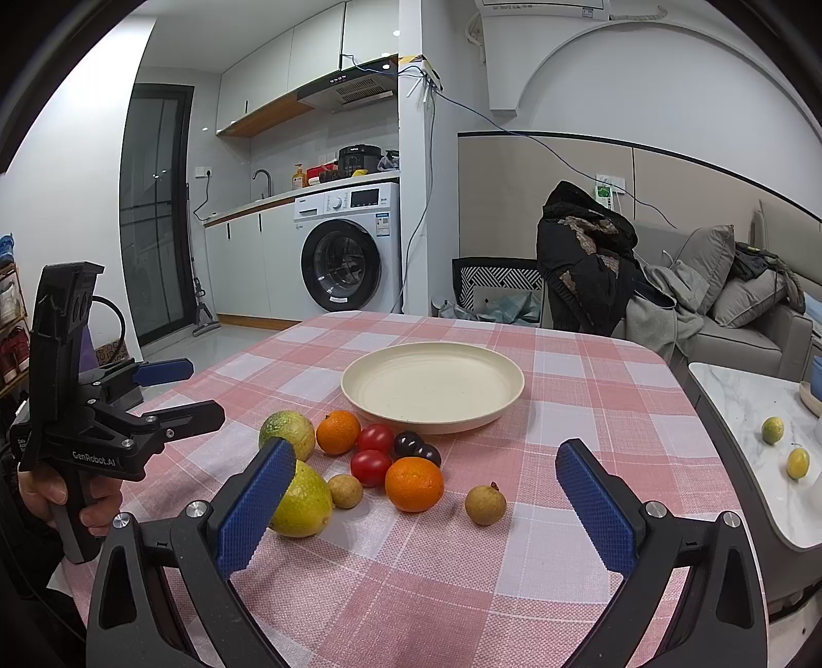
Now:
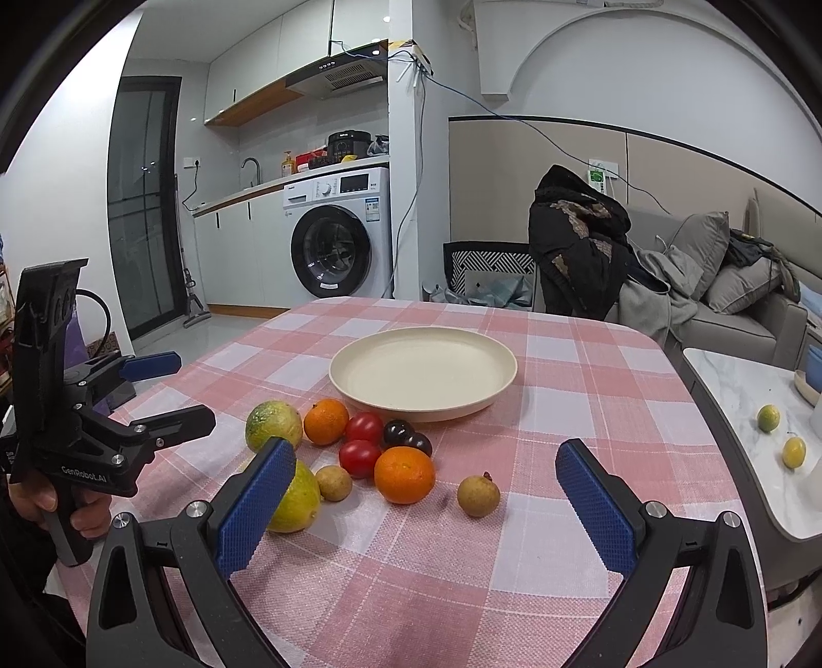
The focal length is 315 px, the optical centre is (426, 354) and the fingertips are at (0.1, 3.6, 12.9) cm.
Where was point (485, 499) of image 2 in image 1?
[492, 507]
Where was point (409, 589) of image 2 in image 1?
[416, 593]
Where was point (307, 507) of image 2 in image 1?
[319, 513]
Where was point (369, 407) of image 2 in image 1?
[380, 418]
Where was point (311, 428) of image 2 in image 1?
[324, 438]
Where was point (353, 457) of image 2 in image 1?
[365, 466]
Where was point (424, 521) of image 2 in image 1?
[432, 529]
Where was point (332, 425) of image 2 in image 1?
[344, 436]
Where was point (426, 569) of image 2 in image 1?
[434, 574]
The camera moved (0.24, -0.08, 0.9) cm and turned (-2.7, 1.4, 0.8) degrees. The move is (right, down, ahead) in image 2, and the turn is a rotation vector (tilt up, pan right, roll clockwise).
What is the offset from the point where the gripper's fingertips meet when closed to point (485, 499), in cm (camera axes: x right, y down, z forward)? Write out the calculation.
In image 1: (492, 507)
Lens distortion: too large to triangulate
Depth: about 17.2 cm
Right of the camera: about 3.6 cm
Down from the camera: about 8.6 cm
From the fingertips = (right, down, depth) - fingertips = (3.6, 8.6, 17.2) - (0.1, 3.6, 12.9) = (3.5, 5.0, 4.3) cm
Between the fingers? no
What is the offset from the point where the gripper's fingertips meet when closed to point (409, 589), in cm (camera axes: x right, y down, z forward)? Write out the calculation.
In image 1: (416, 593)
Lens distortion: too large to triangulate
Depth: about 13.7 cm
Right of the camera: about -0.9 cm
Down from the camera: about 12.8 cm
From the fingertips = (right, down, depth) - fingertips = (-0.9, 12.8, 13.7) - (0.1, 3.6, 12.9) = (-1.0, 9.2, 0.8) cm
Between the fingers? no
